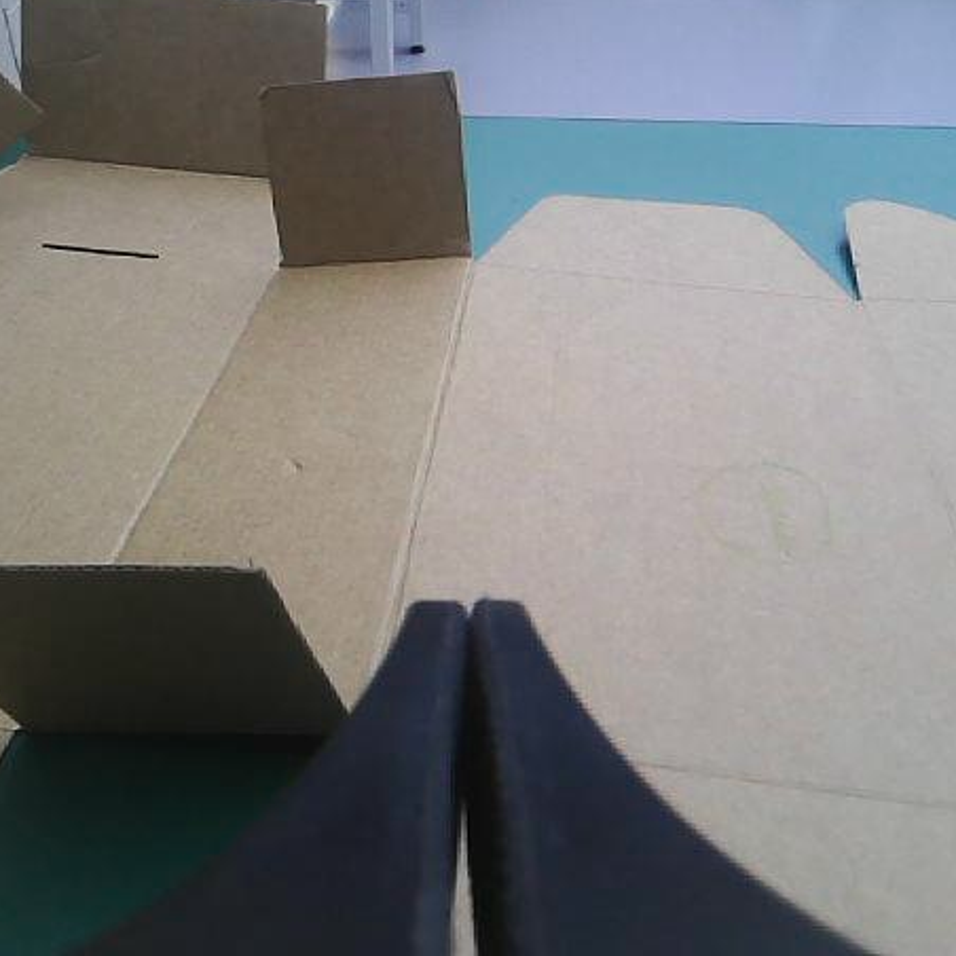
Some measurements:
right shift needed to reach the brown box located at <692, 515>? yes
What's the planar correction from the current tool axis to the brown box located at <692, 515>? 80 millimetres to the right, then 92 millimetres down
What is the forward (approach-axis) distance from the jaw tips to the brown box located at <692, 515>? 221 millimetres
